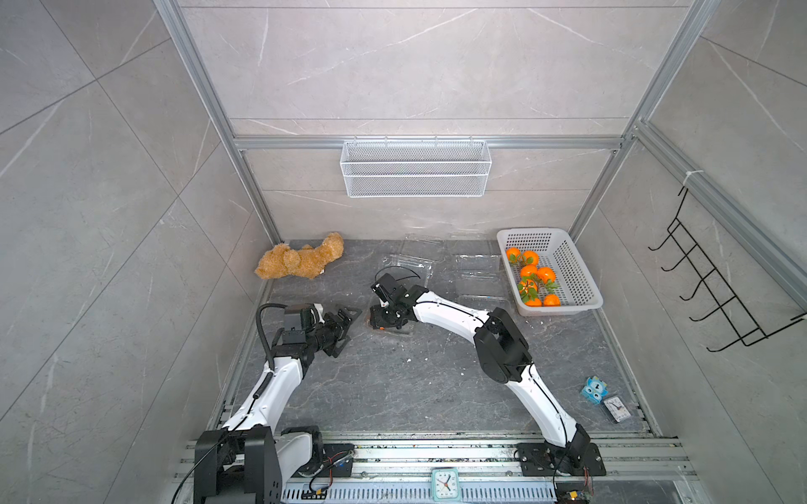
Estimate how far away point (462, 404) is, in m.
0.839
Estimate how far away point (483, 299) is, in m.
1.011
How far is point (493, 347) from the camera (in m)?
0.594
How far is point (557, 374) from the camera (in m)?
0.894
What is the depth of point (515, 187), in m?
1.081
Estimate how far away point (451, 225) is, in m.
1.218
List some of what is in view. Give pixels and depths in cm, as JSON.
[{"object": "orange in far container", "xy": [549, 300], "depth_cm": 98.4}, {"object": "brown teddy bear", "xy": [283, 259], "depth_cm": 98.8}, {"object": "small white square clock", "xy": [611, 403], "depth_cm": 81.9}, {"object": "white plastic basket", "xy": [546, 273], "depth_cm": 104.8}]
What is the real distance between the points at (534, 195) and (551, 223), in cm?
18.1
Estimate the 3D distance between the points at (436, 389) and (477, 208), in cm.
65.8
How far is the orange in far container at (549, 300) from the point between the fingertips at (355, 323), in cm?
61.7
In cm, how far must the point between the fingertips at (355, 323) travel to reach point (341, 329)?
11.2
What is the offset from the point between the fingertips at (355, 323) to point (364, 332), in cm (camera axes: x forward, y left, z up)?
11.4, -0.8, -4.8
